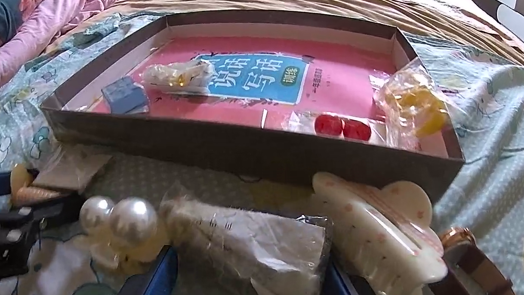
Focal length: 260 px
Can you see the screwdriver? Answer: no
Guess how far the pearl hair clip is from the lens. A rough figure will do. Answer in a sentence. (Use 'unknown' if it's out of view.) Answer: In this image, the depth of the pearl hair clip is roughly 10 cm.
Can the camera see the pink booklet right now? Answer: yes
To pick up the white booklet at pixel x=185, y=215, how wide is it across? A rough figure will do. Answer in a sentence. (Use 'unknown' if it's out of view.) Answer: unknown
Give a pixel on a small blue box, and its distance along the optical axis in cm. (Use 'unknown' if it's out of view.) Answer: x=124, y=97, 18 cm
